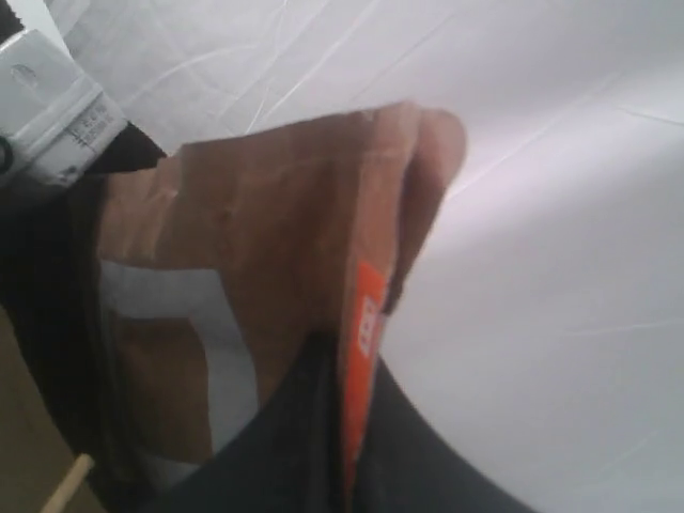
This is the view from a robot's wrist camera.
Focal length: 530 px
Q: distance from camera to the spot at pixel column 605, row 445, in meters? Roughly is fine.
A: About 0.46 meters from the camera.
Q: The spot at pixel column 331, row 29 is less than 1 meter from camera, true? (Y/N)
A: Y.
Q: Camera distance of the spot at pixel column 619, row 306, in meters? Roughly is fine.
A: That's 0.45 meters.
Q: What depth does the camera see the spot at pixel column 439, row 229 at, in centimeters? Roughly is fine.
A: 52 centimeters, roughly.
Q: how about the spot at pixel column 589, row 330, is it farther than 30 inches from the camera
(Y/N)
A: N.
